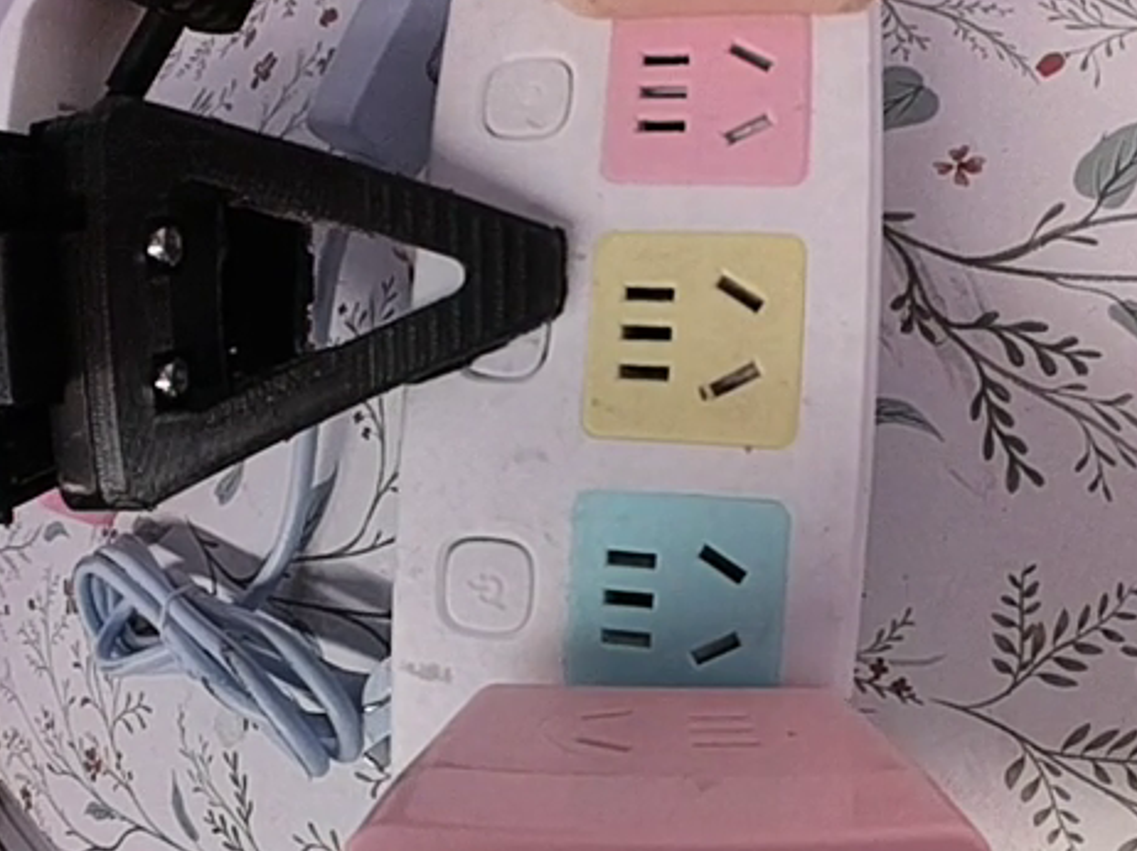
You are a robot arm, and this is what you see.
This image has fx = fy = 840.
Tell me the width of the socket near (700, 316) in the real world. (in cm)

3.3 centimetres.

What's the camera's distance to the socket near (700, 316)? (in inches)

5.0 inches.

